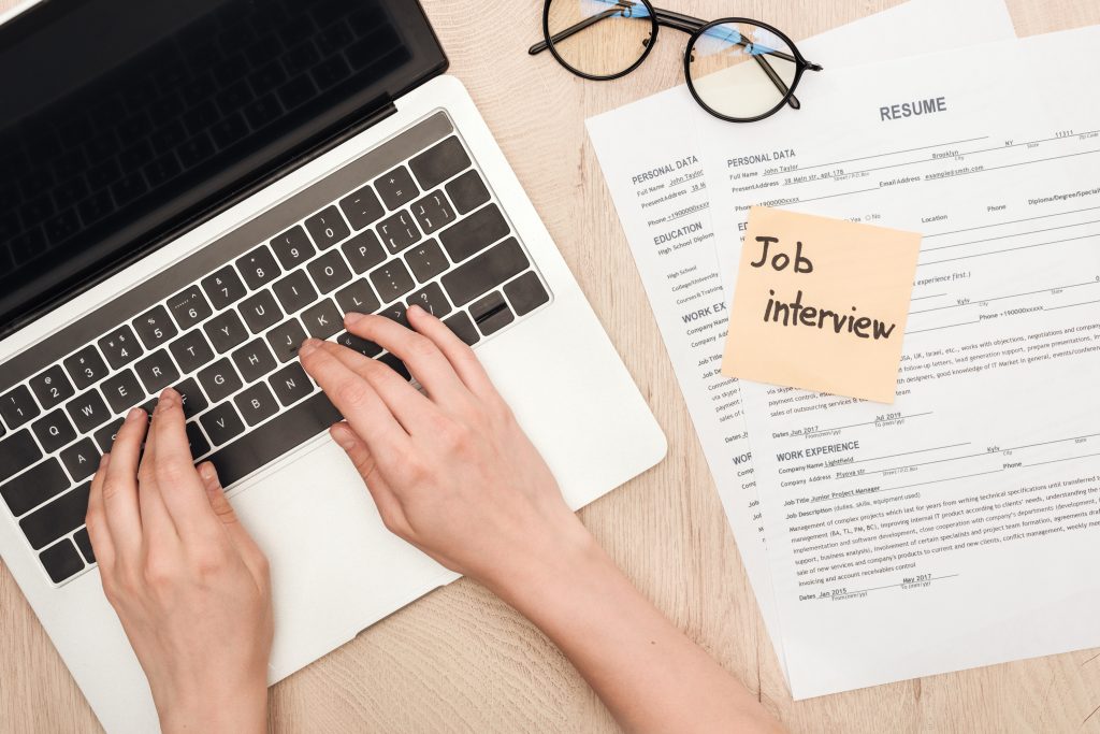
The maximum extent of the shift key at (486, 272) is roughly 1.5 inches.
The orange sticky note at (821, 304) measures 3.4 inches across.
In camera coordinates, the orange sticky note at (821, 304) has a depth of 17.9 inches.
